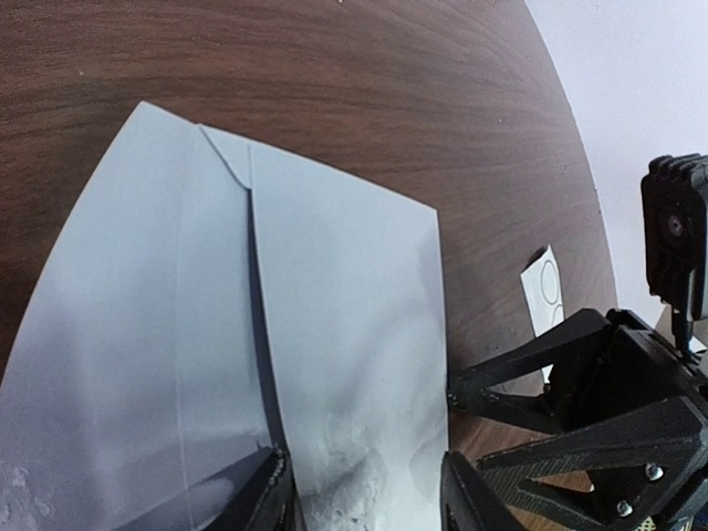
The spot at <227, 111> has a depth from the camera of 9.9 cm.
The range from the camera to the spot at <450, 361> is 15.7 cm.
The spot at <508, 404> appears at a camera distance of 15.5 cm.
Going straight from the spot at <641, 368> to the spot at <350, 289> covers 12.4 cm.
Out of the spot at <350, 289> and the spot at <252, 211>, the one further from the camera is the spot at <350, 289>.
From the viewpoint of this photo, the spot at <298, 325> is 10.5 cm away.
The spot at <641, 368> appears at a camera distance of 12.2 cm.
